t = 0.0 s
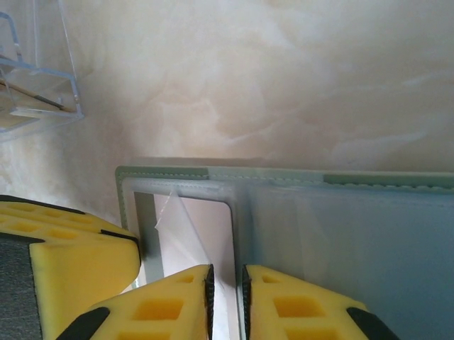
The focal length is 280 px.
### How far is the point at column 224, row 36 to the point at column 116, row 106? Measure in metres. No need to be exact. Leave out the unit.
0.07

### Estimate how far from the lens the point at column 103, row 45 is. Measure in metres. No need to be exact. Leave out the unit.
0.13

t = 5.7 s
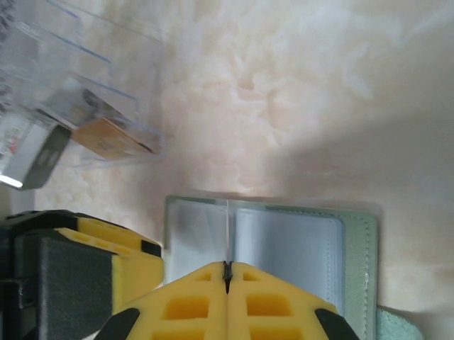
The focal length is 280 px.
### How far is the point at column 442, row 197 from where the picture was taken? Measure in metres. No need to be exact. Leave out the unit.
0.11

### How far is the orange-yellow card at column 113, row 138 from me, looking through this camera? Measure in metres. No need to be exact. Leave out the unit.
0.24

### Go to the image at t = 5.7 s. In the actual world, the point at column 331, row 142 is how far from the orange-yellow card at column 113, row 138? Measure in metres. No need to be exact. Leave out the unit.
0.18

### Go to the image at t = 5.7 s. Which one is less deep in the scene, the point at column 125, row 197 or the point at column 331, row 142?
point at column 331, row 142

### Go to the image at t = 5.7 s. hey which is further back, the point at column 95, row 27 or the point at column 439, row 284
point at column 95, row 27

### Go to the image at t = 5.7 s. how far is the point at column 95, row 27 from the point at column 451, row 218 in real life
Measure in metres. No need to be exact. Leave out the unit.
0.41

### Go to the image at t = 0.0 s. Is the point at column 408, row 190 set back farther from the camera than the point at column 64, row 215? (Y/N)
N

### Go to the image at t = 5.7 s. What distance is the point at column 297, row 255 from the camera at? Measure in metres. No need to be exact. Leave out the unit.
0.14

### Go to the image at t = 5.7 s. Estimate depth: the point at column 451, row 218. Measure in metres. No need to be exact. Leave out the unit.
0.10

